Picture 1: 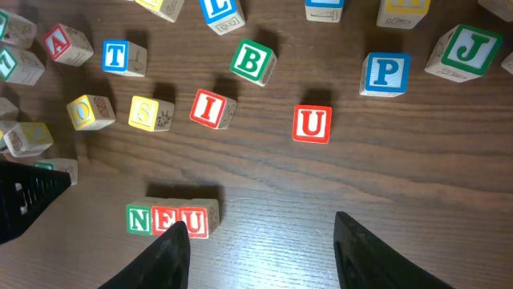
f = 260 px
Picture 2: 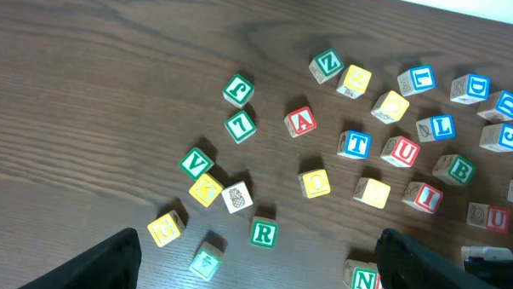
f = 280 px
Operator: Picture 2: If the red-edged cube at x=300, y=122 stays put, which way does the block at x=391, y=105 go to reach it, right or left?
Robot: left
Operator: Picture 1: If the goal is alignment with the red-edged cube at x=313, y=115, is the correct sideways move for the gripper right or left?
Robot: right
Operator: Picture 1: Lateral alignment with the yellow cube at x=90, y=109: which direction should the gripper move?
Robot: left
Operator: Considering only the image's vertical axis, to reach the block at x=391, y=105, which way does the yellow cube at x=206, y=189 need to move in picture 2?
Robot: up
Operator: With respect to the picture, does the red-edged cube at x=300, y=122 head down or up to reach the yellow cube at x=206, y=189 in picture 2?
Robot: down
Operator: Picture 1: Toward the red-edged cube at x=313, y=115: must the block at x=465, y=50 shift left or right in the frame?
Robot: left
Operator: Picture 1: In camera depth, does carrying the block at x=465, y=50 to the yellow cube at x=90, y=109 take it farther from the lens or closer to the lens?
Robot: farther
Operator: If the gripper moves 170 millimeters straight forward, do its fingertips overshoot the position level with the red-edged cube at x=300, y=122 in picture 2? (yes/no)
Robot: no
